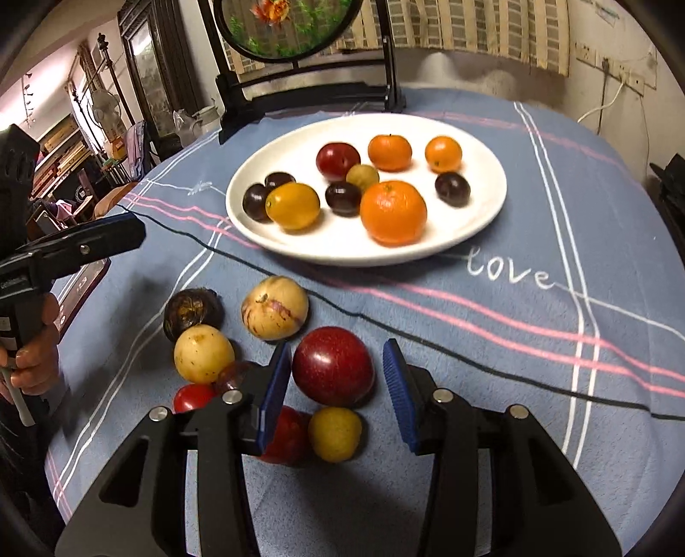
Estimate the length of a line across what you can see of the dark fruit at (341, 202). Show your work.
True size ≈ 2.7 cm
Endpoints: (339, 215), (346, 181)
Size in pixels = √((346 - 339)² + (215 - 181)²) = 35 px
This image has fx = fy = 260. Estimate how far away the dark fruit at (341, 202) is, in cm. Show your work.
Depth = focal length · true size / size in pixels = 260 · 2.7 / 35 = 20.1 cm
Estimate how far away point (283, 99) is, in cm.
41.4
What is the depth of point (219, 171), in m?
0.335
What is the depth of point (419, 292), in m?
0.159
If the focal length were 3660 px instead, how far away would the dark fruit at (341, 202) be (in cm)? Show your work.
Depth = focal length · true size / size in pixels = 3660 · 2.7 / 35 = 282.3 cm
